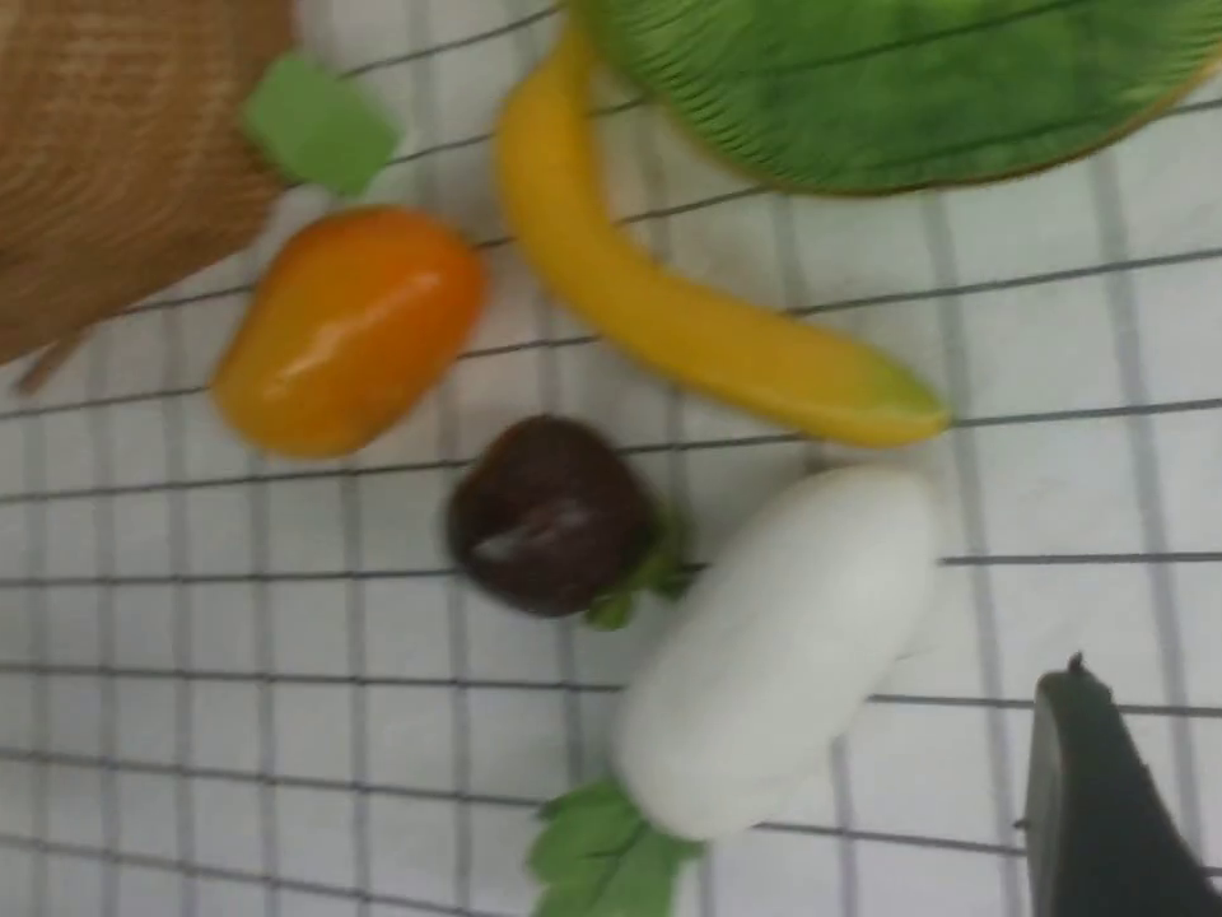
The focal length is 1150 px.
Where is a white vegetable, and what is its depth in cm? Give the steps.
Position in the image: (802, 609)
Opposite edges: (652, 823), (902, 471)
Apparent span = √((902 − 652)² + (823 − 471)²) = 432 px
Actual span ≈ 11.9 cm
Depth = focal length × actual span ÷ apparent span = 1150 × 11.9 ÷ 432 = 31.7 cm
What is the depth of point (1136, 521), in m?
0.31
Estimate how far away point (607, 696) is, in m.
0.37
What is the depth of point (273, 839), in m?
0.43
